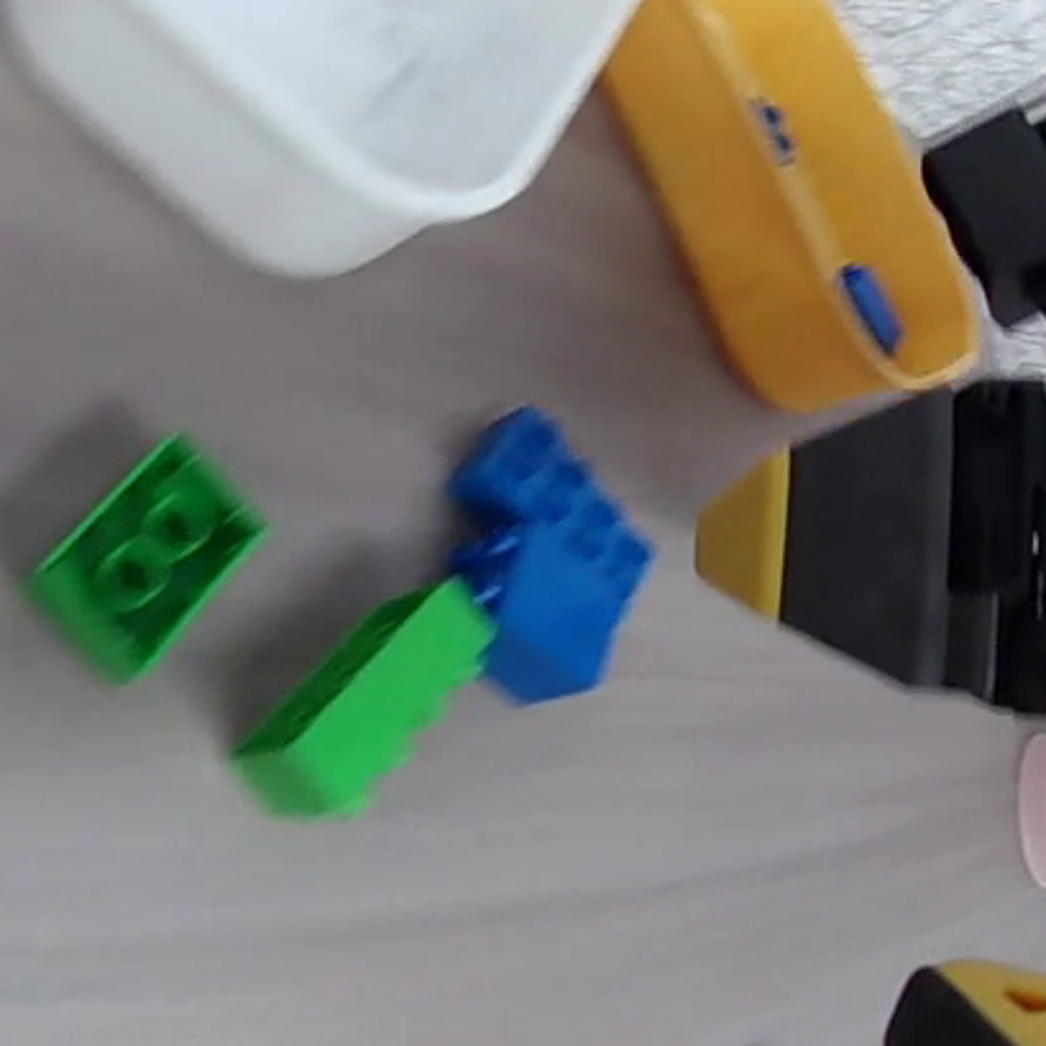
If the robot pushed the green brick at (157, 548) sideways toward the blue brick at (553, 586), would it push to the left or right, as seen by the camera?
right

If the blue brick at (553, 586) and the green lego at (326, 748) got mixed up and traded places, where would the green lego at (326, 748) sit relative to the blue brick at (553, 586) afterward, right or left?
right

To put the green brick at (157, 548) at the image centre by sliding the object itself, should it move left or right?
right

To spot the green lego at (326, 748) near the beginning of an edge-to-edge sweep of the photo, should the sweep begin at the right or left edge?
left

